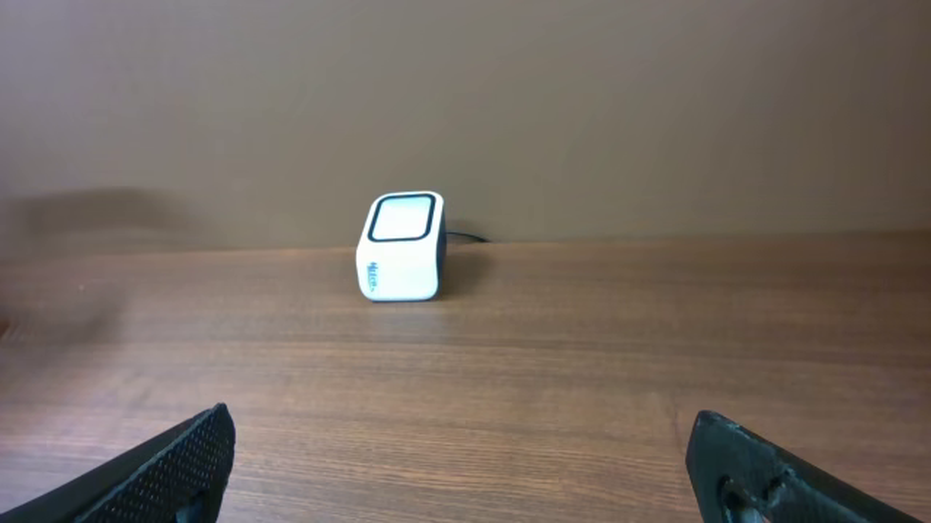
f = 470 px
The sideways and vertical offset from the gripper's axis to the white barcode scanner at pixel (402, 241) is 67 millimeters left and 124 millimeters down.
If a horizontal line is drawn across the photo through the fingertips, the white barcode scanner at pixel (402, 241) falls above it.
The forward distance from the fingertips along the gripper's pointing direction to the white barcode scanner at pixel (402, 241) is 402 millimeters.
